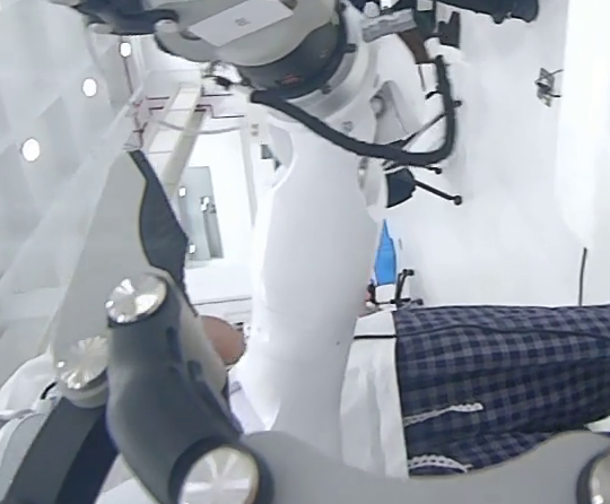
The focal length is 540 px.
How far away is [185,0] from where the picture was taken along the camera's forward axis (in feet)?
0.673

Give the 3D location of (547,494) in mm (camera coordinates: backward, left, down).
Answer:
(-60, -26, 27)

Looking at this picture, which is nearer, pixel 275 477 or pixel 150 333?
pixel 275 477

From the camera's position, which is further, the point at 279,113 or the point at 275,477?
the point at 279,113

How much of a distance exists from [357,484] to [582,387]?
75.6 centimetres

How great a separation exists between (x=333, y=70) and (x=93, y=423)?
0.702 ft

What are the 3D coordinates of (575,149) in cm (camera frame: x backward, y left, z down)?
(-45.7, -24.3, -8.8)

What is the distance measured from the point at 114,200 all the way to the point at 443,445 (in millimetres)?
668

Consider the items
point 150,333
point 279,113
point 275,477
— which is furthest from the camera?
point 279,113

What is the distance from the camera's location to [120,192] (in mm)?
116

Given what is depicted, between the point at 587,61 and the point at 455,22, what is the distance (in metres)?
2.350

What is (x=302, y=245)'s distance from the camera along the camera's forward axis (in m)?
0.356

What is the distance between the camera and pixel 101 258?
10.8 centimetres

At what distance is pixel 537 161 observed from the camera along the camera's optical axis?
1.903 m

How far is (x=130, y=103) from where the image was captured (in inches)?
253.19

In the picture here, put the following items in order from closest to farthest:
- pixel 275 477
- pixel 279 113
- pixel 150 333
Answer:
pixel 275 477
pixel 150 333
pixel 279 113

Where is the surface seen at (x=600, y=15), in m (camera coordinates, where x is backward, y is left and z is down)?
(-0.361, -0.225, -0.181)

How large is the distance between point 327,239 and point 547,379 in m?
0.495

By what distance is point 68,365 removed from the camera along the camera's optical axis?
0.094 metres

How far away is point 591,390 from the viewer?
2.343 feet

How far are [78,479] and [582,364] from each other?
74.1cm

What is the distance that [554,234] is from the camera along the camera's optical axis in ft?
6.135

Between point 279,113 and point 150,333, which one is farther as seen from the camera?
point 279,113
